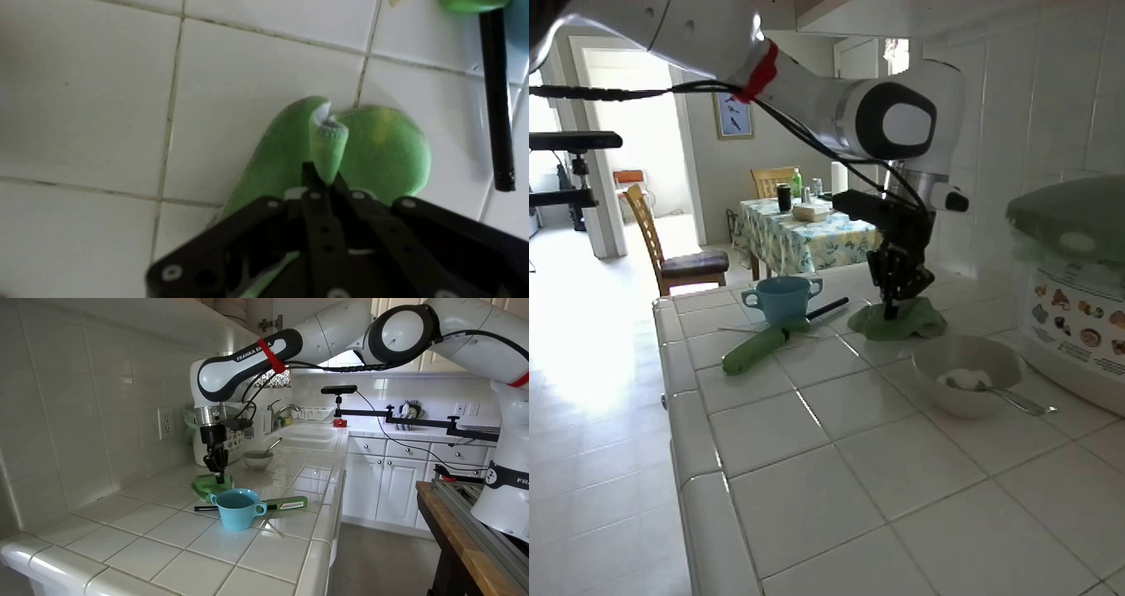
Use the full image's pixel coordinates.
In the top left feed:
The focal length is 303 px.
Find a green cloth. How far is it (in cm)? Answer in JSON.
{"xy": [382, 157], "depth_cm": 18.4}
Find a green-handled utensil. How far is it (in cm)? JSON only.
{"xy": [495, 99], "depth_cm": 18.6}
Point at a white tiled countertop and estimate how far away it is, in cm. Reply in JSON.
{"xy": [103, 107], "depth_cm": 17.7}
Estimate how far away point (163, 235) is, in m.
0.196
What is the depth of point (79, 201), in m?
0.187
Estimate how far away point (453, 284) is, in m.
0.074
